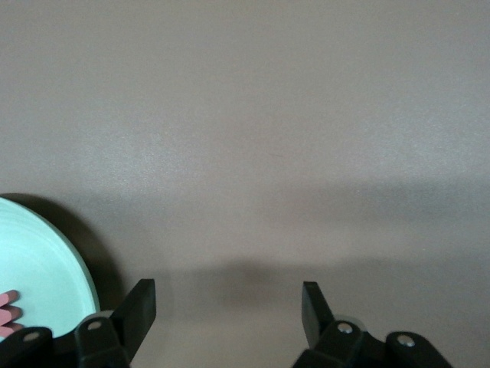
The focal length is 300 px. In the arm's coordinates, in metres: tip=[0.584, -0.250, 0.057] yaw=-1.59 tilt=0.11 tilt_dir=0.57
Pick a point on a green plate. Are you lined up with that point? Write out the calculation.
Green plate: pixel (41, 264)
Spot straight below the gripper: (239, 269)
Error right in the picture ≈ -0.156 m
Error up in the picture ≈ 0.004 m
Picture right, in the arm's axes = (cos(yaw), sin(yaw)) = (cos(-1.59), sin(-1.59)) = (-0.019, -1.000)
Picture up, in the arm's axes = (-sin(yaw), cos(yaw)) = (1.000, -0.019)
Move = error right × picture right + error up × picture up = -0.156 × (-0.019, -1.000) + 0.004 × (1.000, -0.019) = (0.007, 0.156) m
New position = tip + move = (0.584, -0.250) + (0.007, 0.156) = (0.591, -0.094) m
Distance to move = √(0.007² + 0.156²) = 0.156 m
Lined up (within 0.02 m)? 0.156 ≥ 0.02, so no
